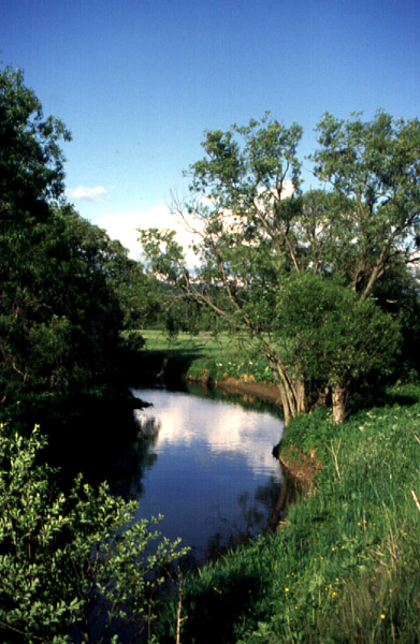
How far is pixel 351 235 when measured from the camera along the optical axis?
2622 cm

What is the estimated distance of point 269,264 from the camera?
81.5ft

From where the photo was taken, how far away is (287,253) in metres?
28.1

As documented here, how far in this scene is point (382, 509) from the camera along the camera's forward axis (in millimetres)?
10484

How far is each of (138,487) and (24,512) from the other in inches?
542

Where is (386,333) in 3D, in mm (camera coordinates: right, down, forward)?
(6791, 435, 20688)

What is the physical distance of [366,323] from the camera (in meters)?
20.6

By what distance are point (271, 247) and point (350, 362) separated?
9.88m

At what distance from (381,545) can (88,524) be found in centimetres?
443

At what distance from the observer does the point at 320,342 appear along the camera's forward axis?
67.6 feet

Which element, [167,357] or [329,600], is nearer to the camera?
[329,600]

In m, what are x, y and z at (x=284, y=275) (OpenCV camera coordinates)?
(3.48, -2.19, 25.19)

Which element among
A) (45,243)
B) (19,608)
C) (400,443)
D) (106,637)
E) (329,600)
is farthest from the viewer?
(45,243)

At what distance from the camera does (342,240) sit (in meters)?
26.2

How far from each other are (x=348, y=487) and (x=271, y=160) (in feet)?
54.7

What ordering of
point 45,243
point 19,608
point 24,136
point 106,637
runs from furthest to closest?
point 45,243
point 24,136
point 106,637
point 19,608

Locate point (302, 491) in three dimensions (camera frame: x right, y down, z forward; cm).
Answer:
(325, 596, 1889)

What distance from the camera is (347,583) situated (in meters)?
7.27

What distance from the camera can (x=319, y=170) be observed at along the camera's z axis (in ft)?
88.9

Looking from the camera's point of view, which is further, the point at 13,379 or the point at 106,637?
the point at 13,379

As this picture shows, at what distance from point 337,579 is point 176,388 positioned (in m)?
36.6

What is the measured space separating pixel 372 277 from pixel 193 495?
14584mm

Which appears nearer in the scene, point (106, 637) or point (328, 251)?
point (106, 637)
